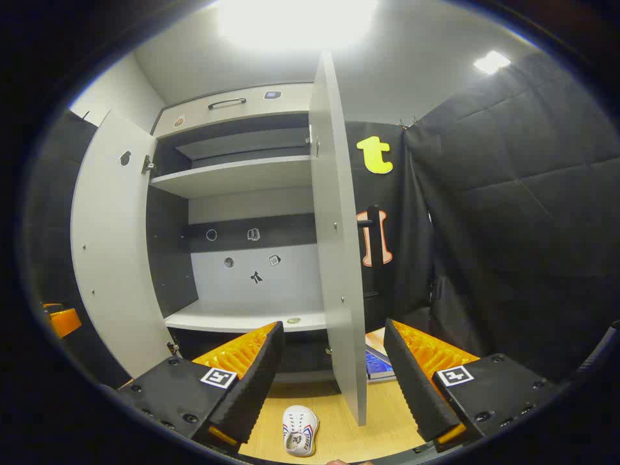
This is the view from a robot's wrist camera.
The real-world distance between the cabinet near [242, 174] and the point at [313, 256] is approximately 38.9 cm.
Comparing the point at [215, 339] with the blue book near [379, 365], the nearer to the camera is the blue book near [379, 365].
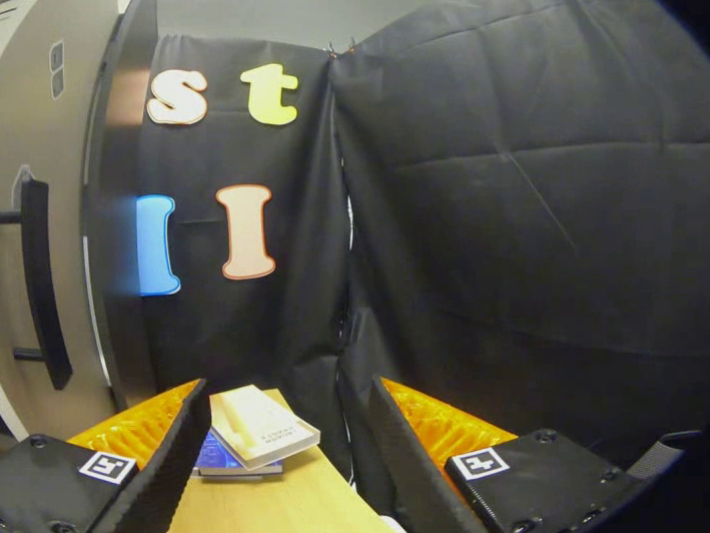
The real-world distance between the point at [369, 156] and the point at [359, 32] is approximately 73.3 cm.
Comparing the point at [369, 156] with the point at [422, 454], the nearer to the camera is the point at [422, 454].
